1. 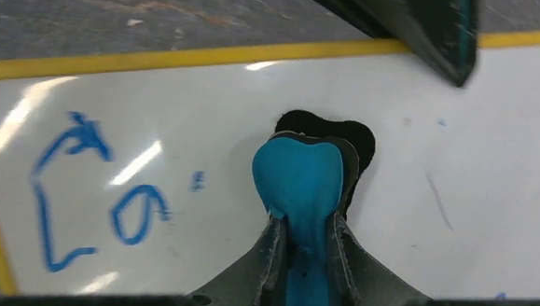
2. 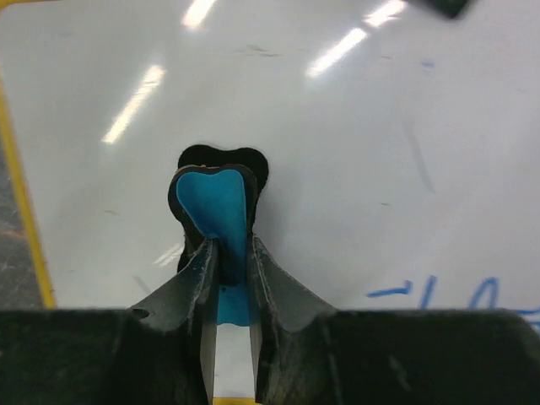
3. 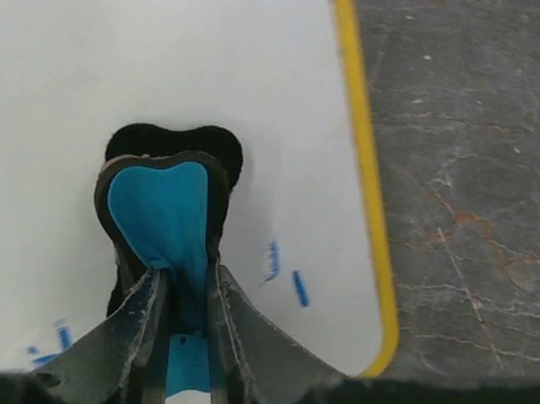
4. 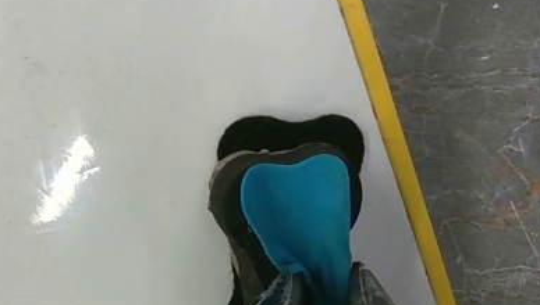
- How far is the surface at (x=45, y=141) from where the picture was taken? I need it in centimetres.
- 15.1 centimeters
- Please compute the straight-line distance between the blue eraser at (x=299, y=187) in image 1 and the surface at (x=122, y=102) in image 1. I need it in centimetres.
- 6.9 centimeters
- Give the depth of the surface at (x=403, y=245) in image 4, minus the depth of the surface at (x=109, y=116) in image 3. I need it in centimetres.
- 2.6 centimeters
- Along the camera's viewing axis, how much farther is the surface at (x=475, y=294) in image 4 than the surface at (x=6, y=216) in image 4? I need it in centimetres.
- 6.0 centimeters
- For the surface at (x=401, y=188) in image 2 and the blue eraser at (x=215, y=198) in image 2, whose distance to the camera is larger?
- The surface at (x=401, y=188) in image 2
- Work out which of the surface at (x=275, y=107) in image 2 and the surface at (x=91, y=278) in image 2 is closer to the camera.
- The surface at (x=275, y=107) in image 2
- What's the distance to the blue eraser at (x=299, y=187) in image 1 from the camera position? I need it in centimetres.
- 13.5 centimeters
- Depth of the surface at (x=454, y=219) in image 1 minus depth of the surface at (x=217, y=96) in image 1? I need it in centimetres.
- 2.7 centimeters
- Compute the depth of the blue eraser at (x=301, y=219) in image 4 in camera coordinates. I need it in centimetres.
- 13.8 centimeters
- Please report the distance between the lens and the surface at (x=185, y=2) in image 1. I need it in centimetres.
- 38.3 centimeters
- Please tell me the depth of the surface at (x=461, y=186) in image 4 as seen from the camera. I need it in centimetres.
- 23.3 centimeters
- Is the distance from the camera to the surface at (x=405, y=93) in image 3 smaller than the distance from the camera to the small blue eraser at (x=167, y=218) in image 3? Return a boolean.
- False
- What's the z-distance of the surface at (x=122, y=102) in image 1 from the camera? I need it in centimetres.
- 14.8 centimeters
